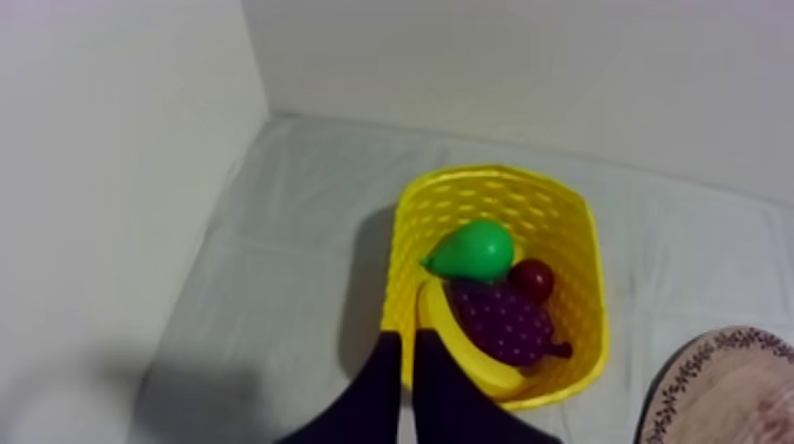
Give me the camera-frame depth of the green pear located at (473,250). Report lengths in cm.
46.8 cm

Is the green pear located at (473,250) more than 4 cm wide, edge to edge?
yes

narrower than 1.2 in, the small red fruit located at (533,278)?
no

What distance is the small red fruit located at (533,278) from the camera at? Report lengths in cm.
45.2 cm

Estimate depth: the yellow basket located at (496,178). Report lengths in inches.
18.3 in

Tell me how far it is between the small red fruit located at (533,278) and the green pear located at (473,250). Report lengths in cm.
6.9 cm

